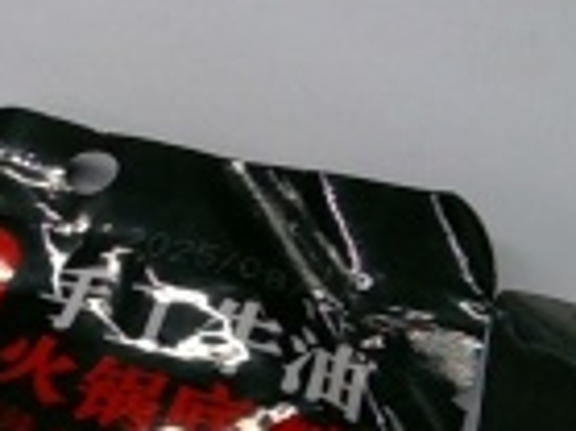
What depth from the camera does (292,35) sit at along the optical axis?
155 mm

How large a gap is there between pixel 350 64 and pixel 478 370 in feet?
0.19

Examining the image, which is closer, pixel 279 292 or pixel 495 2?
pixel 279 292

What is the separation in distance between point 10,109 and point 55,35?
0.02 meters

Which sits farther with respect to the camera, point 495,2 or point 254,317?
point 495,2

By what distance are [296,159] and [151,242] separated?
30 mm

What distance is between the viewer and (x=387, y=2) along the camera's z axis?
0.524 ft

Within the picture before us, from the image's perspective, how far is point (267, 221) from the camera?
4.86 inches

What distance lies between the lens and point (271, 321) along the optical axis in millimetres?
115

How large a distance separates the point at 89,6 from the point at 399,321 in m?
0.08

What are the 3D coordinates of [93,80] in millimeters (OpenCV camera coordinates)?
(-33, -22, 149)

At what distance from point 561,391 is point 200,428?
0.04 meters

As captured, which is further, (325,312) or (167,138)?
(167,138)

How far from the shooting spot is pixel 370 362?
0.11 metres

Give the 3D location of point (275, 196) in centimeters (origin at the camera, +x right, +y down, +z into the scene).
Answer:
(-0.2, -0.2, 12.6)

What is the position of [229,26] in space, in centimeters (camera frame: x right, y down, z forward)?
(-1.1, -3.2, 15.6)

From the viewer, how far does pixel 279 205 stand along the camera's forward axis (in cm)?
12.5

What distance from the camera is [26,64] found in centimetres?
15.1

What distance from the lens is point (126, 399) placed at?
107 mm

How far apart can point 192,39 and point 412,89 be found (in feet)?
0.12

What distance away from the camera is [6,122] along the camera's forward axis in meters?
0.14
